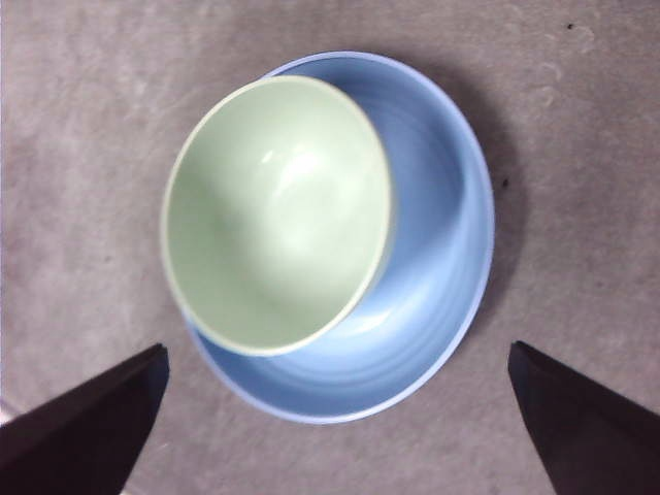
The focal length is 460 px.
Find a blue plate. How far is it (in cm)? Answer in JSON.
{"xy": [410, 322], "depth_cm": 24.6}
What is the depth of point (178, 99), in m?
0.34
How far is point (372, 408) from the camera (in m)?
0.23
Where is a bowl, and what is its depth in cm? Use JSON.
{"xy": [275, 224], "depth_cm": 29.1}
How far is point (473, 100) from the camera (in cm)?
24.5
